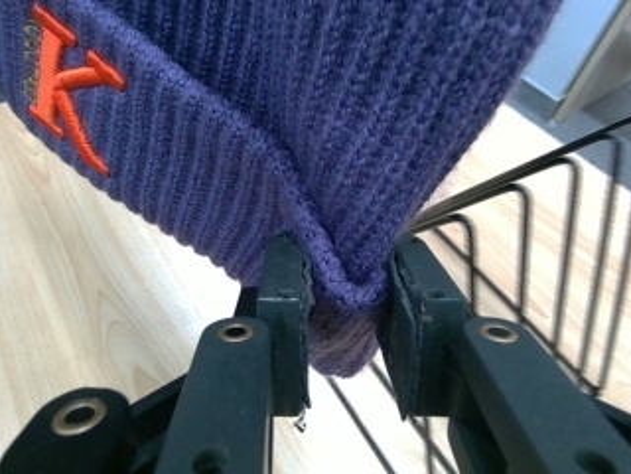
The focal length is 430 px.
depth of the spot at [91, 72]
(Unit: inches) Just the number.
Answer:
4.7
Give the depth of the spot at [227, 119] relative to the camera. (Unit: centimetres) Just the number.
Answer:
10.5
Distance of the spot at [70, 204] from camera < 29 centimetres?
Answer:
no
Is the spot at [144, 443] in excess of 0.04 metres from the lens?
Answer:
yes
